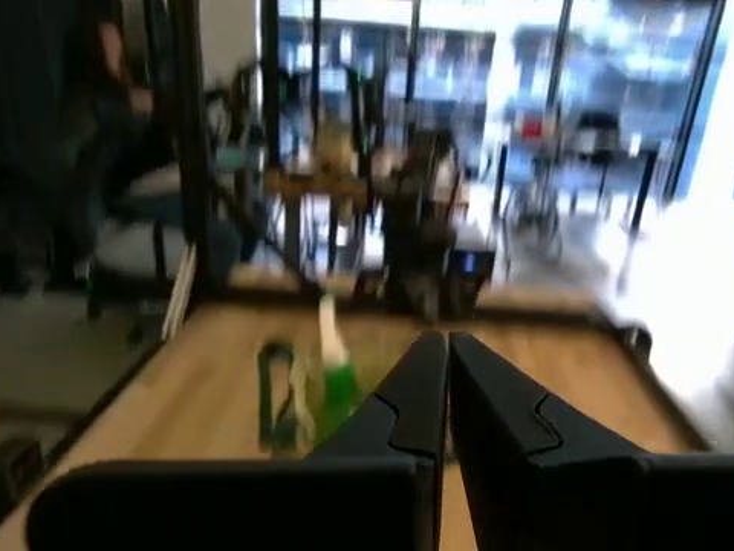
**Question:** Tell me which of point (294, 207) and point (557, 103) sits nearer to the lens. Return JSON.
**Answer:** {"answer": "point (294, 207)"}

**Question:** distance from camera to point (416, 380)? Use m. Return JSON.
**Answer:** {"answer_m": 0.08}

**Question:** Quick one: depth of point (681, 88)? Use m. Return JSON.
**Answer:** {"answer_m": 3.56}

